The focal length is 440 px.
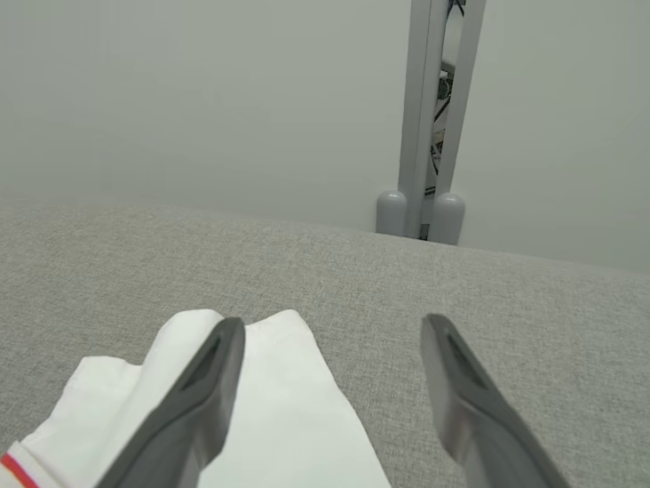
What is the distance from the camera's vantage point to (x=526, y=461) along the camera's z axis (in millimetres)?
66

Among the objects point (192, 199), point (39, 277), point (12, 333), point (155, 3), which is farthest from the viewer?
point (192, 199)

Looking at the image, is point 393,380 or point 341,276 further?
point 341,276

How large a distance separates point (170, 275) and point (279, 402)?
0.119 meters

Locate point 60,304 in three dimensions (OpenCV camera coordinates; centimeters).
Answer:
(-14.8, 3.4, 24.5)

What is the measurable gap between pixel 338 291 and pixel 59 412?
0.490 feet

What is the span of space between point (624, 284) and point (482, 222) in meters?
0.259

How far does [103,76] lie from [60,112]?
10.2 centimetres

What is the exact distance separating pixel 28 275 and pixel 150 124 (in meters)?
0.330

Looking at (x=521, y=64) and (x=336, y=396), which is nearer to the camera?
(x=336, y=396)

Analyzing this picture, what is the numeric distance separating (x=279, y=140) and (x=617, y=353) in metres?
0.400

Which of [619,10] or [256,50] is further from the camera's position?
[256,50]

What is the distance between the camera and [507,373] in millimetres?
214

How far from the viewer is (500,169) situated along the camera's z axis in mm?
480

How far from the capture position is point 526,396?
203 mm

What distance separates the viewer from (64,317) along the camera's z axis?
237mm

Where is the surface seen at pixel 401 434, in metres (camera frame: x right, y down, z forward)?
(0.033, 0.081, 0.186)

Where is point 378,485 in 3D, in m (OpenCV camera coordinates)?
(0.021, 0.093, 0.167)

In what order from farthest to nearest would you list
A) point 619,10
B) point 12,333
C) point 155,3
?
point 155,3 > point 619,10 > point 12,333

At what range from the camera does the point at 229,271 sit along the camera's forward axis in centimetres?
27.5

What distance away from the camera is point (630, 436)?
0.615 feet

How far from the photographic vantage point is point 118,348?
0.220m

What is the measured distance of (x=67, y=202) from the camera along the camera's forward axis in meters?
0.351
